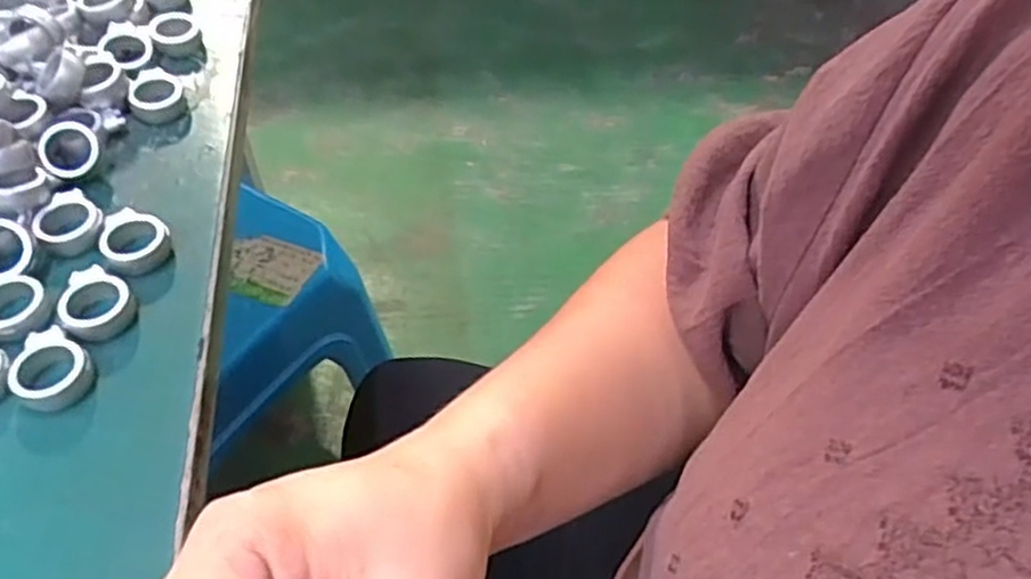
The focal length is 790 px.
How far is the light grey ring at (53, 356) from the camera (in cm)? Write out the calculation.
Edges: (77, 342), (21, 404)
Real size: about 3.0 cm
Size in pixels = sqrt((77 - 21)^2 + (404 - 342)^2) = 84 px
Distance from the camera = focal length * real size / size in pixels = 790 * 3.0 / 84 = 28.2 cm
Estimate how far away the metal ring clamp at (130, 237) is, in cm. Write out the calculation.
Edges: (97, 241), (171, 241)
Real size: about 3.1 cm
Size in pixels = 171 - 97 = 74 px
Distance from the camera = focal length * real size / size in pixels = 790 * 3.1 / 74 = 33.1 cm
